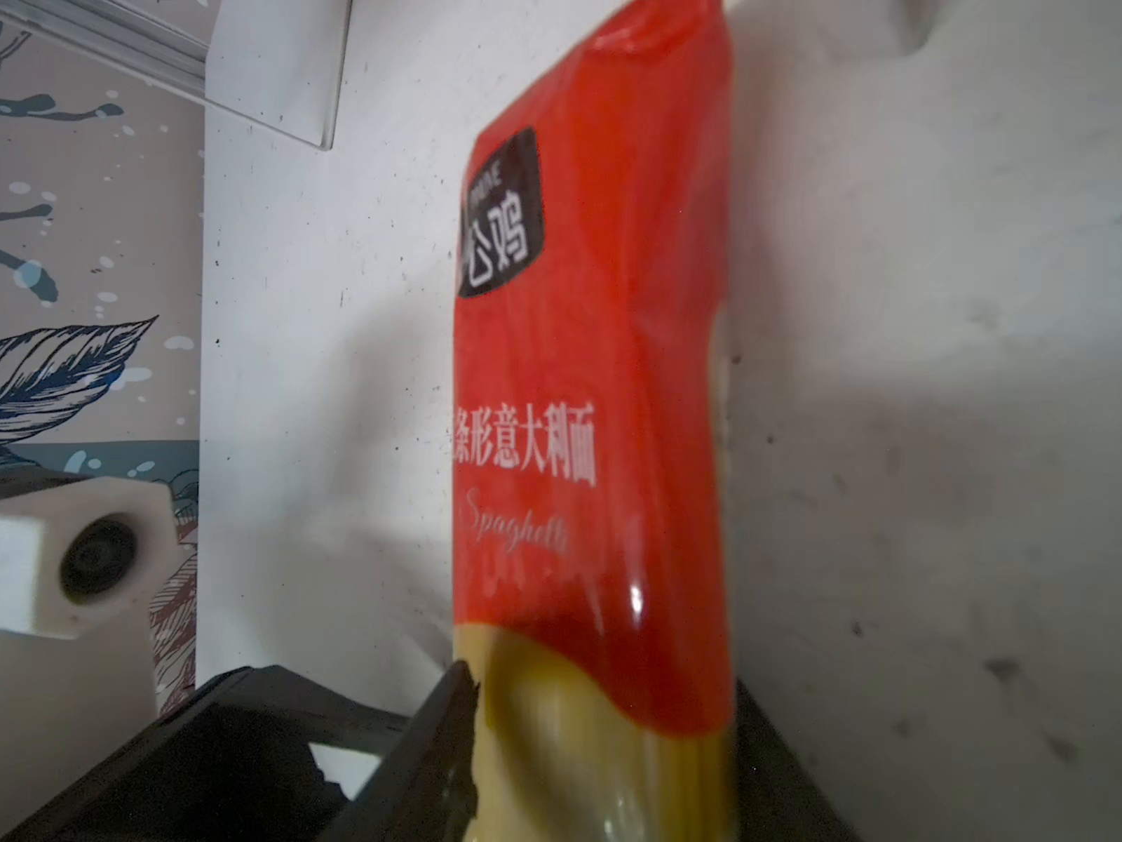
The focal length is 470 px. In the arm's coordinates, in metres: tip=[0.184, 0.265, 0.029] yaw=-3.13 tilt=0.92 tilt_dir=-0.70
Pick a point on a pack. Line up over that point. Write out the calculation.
Pack: at (590, 365)
Spot straight below the gripper: (585, 684)
Error right in the picture ≈ 0.017 m
Error up in the picture ≈ 0.056 m
Picture right, in the arm's axes = (cos(yaw), sin(yaw)) = (cos(-3.13), sin(-3.13)) = (-1.000, -0.012)
Picture up, in the arm's axes = (-sin(yaw), cos(yaw)) = (0.012, -1.000)
Move = error right * picture right + error up * picture up = 0.017 * (-1.000, -0.012) + 0.056 * (0.012, -1.000) = (-0.016, -0.056) m
New position = tip + move = (0.184, 0.265) + (-0.016, -0.056) = (0.168, 0.209) m
Length of the move = sqrt((-0.016)^2 + (-0.056)^2) = 0.058 m
Lined up already (within 0.02 m)? 0.058 >= 0.02, so no
